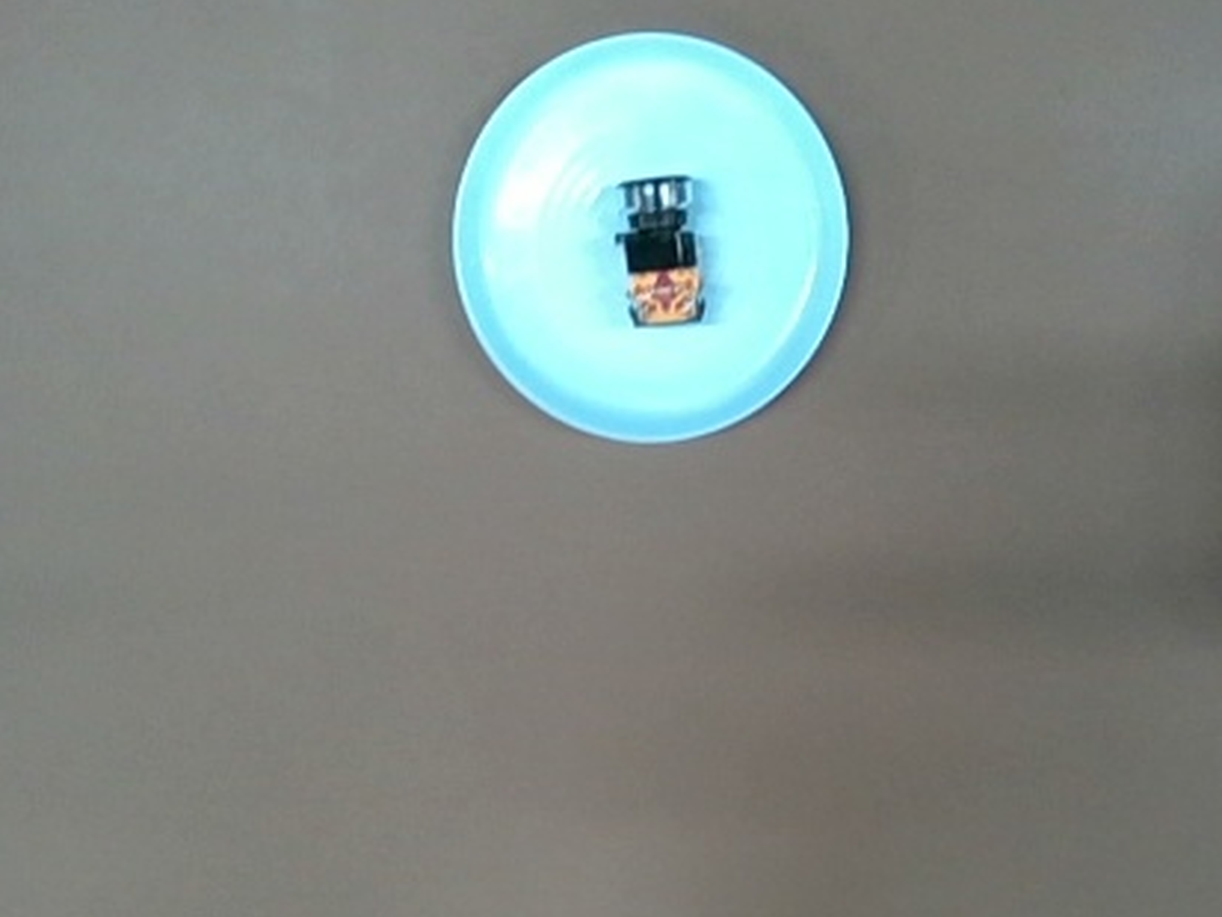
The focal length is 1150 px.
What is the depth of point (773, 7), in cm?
52.7
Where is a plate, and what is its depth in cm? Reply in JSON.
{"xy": [640, 105], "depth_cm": 53.1}
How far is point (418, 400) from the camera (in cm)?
57.8
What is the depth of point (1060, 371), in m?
0.563
